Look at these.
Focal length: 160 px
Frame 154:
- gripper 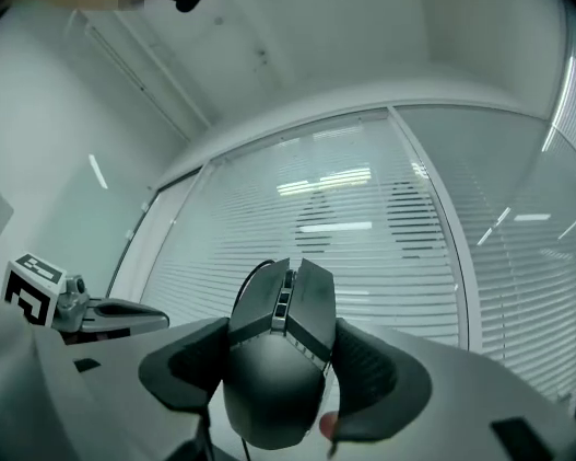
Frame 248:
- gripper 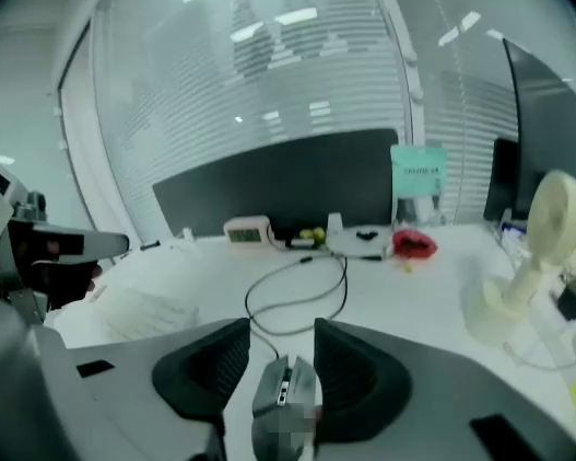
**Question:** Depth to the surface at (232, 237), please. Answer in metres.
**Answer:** 0.485m

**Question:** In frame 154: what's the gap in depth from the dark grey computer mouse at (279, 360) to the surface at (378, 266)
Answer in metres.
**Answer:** 0.342m

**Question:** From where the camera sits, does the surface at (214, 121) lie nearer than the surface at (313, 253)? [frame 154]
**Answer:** nope

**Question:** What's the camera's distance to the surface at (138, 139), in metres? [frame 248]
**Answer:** 0.530m

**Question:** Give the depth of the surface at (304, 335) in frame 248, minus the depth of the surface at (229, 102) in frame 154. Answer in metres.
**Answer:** -1.803m

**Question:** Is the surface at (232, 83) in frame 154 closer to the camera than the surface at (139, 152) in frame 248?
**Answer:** nope

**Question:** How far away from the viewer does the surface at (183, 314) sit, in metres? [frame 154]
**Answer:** 0.583m

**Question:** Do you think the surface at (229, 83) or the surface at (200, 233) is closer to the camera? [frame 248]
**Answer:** the surface at (229, 83)

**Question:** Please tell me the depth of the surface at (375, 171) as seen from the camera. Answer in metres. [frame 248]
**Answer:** 0.367m

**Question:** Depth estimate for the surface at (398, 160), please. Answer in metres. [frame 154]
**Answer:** 0.575m

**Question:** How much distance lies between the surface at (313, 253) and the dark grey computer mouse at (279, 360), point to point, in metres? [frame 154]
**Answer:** 0.450m

